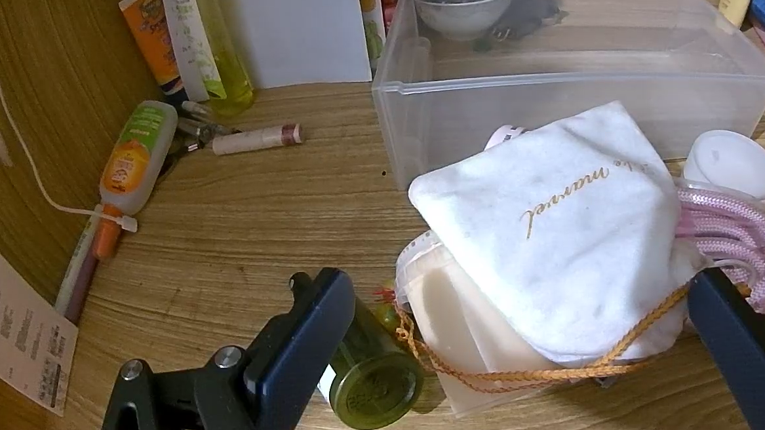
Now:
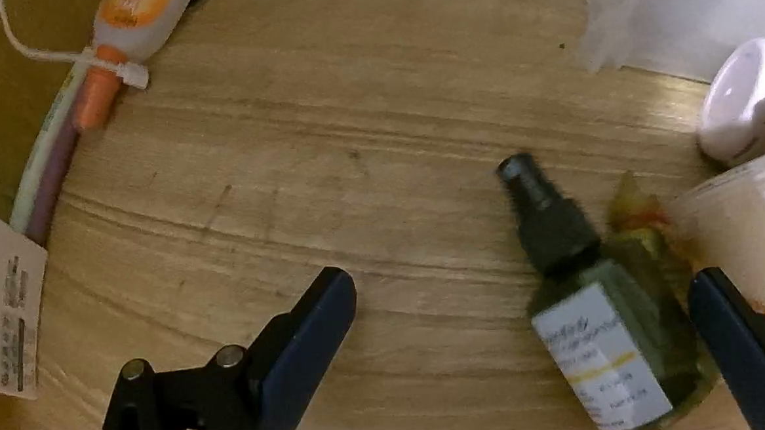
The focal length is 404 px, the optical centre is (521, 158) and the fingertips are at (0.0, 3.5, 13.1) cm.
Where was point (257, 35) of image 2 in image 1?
[198, 193]
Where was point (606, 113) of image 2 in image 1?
[405, 220]
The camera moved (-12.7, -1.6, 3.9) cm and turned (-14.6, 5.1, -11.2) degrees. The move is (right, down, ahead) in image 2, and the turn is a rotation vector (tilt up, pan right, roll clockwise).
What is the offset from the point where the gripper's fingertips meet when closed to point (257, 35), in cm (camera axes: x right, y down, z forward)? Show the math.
Same point in image 1: (198, 193)
Lens distortion: too large to triangulate
Depth by eye ≈ 16.1 cm
Right of the camera ≈ -12.9 cm
Down from the camera ≈ -6.0 cm
From the fingertips = (right, down, depth) - fingertips = (-12.9, -6.0, 16.1) - (0.0, 3.5, 13.1) = (-12.9, -9.5, 3.0) cm
Would the fingertips close on that exact spot? no
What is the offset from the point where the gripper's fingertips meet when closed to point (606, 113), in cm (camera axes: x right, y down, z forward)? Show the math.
Same point in image 1: (405, 220)
Lens distortion: small
Without the rotation = (405, 220) rotated by (14.6, -5.1, 11.2) degrees = (365, 89)
Disparity in x = 365 - 606 = -241 px
Pixels from centre = 365 - 521 = -156 px
Depth = (focal length * move right - pixels from centre * move ahead) / disparity = (404 * (-12.7) - (-156) * 3.9) / (-241) = (-5130.8 - (-608.4)) / (-241) = -4522.4 / (-241) = 18.8 cm
Right of the camera = (x - centre x) * depth / focal length = (606 - 521) * 18.8 / 404 = 4.0 cm
Down from the camera = (y - centre y) * depth / focal length = (113 - 158) * 18.8 / 404 = -2.1 cm
From the fingertips = (right, down, depth) - fingertips = (4.0, -2.1, 18.8) - (0.0, 3.5, 13.1) = (4.0, -5.6, 5.7) cm
Would the fingertips close on that exact spot? no
